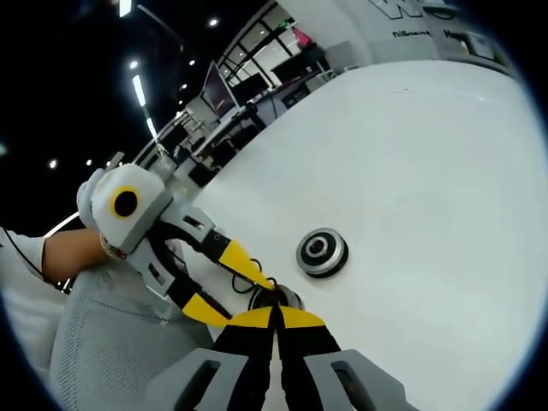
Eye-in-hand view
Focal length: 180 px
**Pixel (323, 199) — depth? Use cm. Just the number.**
20.5

**If you measured from the camera, would pixel (411, 314) or pixel (378, 137) be closer?**
pixel (411, 314)

**does pixel (173, 145) sit closer to the lens than pixel (369, 330) does
(Y/N)**
N

**Which one is farther, camera-wise: pixel (173, 79) or pixel (299, 114)?**
pixel (173, 79)

